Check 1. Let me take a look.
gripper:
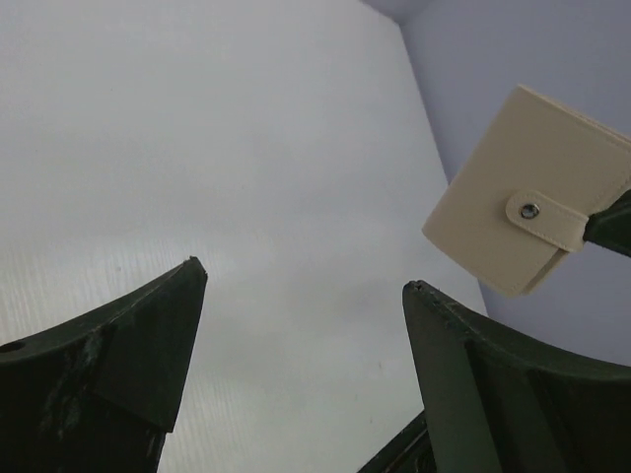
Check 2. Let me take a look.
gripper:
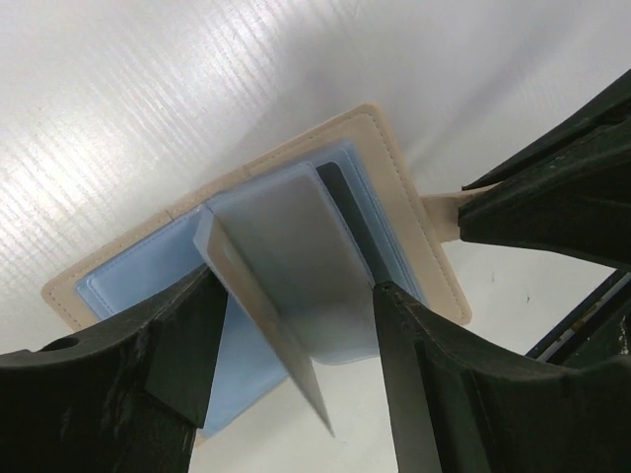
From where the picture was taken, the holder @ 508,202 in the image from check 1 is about 21.8 cm away.
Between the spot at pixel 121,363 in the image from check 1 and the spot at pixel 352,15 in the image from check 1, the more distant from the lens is the spot at pixel 352,15 in the image from check 1.
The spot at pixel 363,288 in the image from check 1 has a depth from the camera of 50.1 cm.
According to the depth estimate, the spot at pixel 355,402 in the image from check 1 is 43.8 cm from the camera.
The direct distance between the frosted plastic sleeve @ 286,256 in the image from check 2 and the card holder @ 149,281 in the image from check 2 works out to 6.0 cm.
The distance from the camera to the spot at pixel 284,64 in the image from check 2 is 16.9 cm.
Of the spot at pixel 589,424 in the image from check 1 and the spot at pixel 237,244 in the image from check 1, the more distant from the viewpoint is the spot at pixel 237,244 in the image from check 1.
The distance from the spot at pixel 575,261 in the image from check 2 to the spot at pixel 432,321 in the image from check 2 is 21.6 cm.
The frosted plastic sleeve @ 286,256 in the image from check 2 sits 15.3 cm from the camera.
